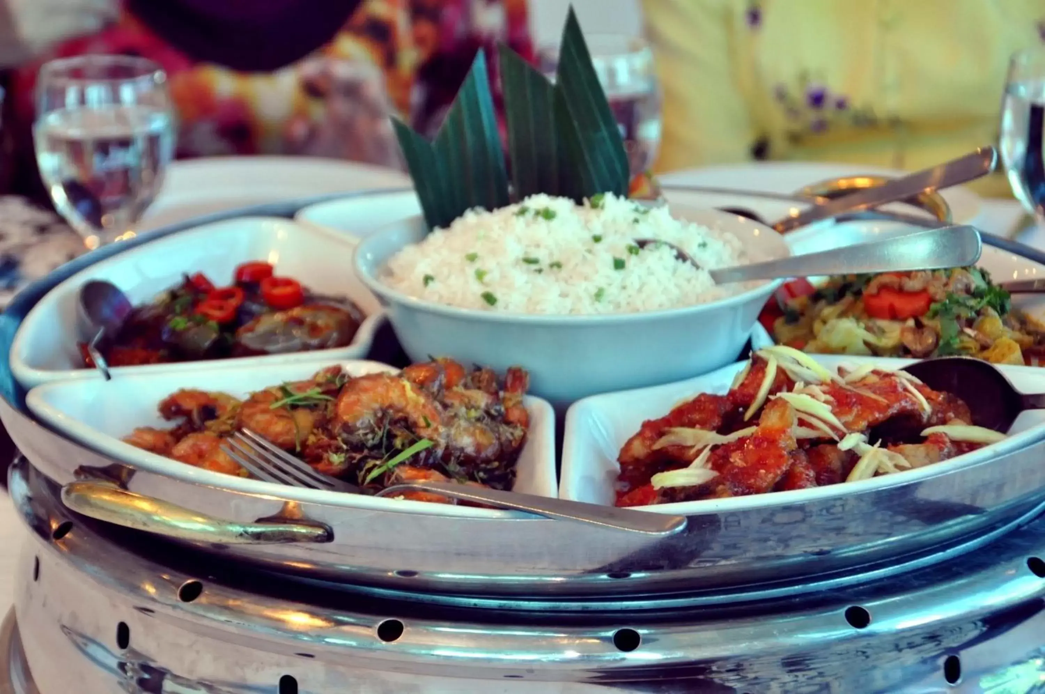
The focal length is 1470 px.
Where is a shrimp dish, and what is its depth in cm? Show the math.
Position in the image: (362, 424)
Endpoints: (123, 440), (528, 424)
Size in the image = √((528 − 123)² + (440 − 424)²) = 405 px
Physical size ≈ 16.7 cm
Depth = focal length × physical size ÷ size in the image = 1470 × 16.7 ÷ 405 = 60.6 cm
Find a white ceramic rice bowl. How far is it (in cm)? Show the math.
Position in the image: (580, 338)
Endpoints: (392, 322), (752, 325)
Size in the image = √((752 − 392)² + (325 − 322)²) = 360 px
Physical size ≈ 16.3 cm
Depth = focal length × physical size ÷ size in the image = 1470 × 16.3 ÷ 360 = 66.6 cm
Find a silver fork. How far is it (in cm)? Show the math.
Position in the image: (535, 504)
Endpoints: (222, 447), (682, 526)
Size in the image = √((682 − 222)² + (526 − 447)²) = 467 px
Physical size ≈ 16.9 cm
Depth = focal length × physical size ÷ size in the image = 1470 × 16.9 ÷ 467 = 53.2 cm
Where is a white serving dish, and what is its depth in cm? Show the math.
Position in the image: (142, 397)
Endpoints: (29, 401), (552, 468)
Size in the image = √((552 − 29)² + (468 − 401)²) = 527 px
Physical size ≈ 22.8 cm
Depth = focal length × physical size ÷ size in the image = 1470 × 22.8 ÷ 527 = 63.6 cm
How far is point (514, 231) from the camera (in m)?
0.73
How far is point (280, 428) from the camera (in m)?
0.61
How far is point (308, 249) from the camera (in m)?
0.84
